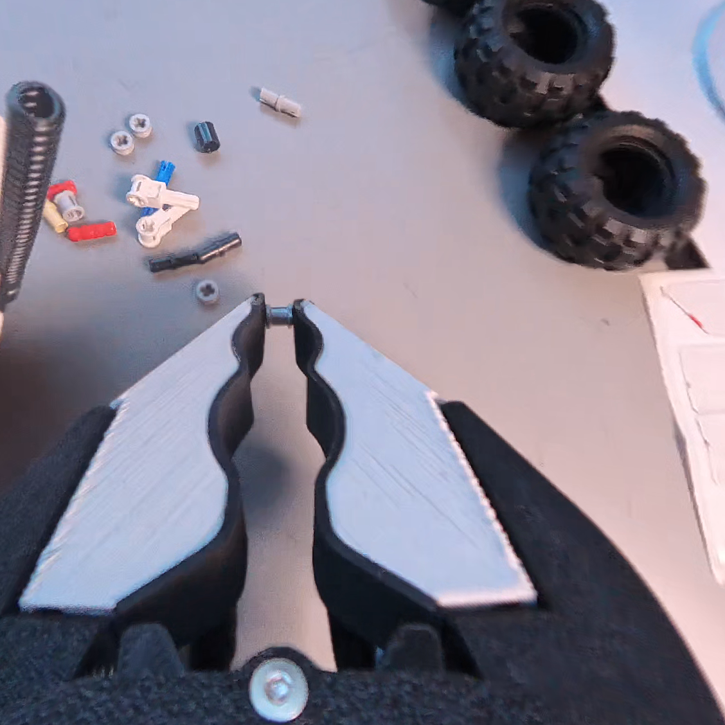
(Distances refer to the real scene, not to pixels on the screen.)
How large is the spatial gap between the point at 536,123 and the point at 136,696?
21.5cm

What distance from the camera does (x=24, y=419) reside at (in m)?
0.15

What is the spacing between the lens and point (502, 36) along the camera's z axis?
187 millimetres

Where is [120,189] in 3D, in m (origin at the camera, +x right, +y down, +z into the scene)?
(-0.086, -0.061, 0.171)

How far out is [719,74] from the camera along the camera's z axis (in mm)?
231

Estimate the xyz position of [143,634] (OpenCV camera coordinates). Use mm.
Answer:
(-25, 31, 56)

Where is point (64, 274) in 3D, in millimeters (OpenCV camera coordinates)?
(-101, -30, 160)

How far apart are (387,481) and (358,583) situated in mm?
16

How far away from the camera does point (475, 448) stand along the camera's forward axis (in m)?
0.09

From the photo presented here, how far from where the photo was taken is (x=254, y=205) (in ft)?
0.59

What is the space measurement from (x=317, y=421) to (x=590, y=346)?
0.13 meters

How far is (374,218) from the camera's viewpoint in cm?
19.1

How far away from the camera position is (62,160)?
168 millimetres

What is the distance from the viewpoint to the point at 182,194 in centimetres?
16.6

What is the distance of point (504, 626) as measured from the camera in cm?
6.5

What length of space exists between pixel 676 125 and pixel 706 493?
5.57 inches
